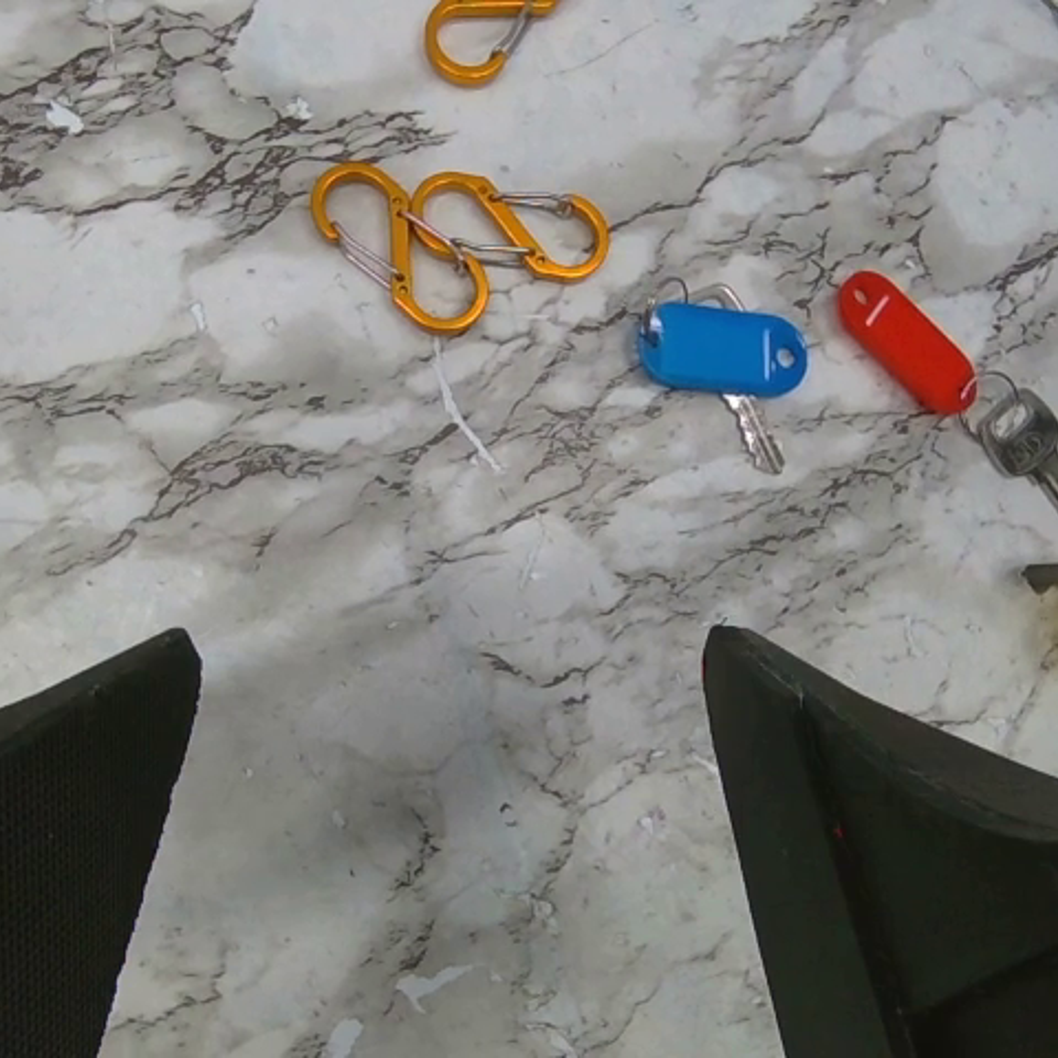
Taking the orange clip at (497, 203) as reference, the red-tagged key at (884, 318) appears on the right side in the photo.
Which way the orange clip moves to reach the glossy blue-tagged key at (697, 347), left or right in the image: right.
